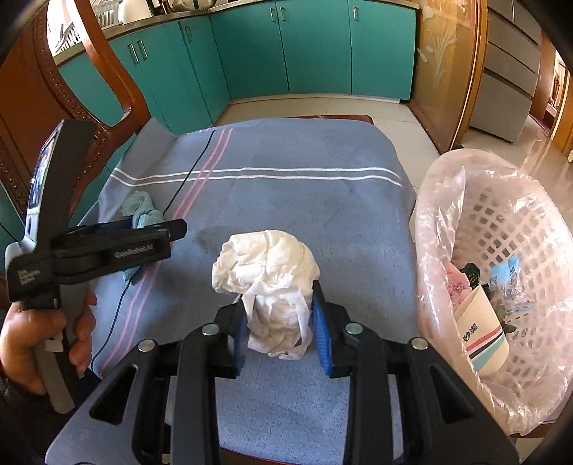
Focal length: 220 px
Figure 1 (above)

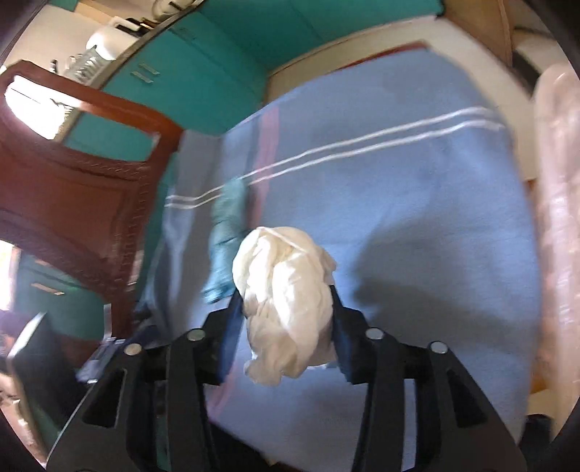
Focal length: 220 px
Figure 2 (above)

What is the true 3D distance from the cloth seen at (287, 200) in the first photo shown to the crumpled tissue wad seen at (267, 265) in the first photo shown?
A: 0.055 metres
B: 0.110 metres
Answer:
B
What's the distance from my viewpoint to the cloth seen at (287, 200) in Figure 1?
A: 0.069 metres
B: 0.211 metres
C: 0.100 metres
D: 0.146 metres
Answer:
B
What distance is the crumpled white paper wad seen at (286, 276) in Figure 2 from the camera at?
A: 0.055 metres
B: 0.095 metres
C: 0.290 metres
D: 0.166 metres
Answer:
B
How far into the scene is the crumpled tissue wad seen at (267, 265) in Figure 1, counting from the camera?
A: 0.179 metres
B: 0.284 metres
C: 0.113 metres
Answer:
C
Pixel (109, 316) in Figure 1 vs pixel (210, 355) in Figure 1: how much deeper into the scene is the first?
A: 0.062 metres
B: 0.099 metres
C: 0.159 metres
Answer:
B
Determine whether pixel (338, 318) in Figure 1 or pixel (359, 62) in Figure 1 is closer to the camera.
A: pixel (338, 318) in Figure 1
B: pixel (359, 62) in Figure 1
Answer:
A
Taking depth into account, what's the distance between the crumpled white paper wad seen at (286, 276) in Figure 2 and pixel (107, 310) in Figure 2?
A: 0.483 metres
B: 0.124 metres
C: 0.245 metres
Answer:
C
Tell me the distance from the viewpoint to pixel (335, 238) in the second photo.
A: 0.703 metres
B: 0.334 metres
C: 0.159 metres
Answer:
C
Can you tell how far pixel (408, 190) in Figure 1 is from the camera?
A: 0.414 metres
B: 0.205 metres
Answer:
B
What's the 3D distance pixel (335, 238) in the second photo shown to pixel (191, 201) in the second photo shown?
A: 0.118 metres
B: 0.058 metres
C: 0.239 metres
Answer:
C
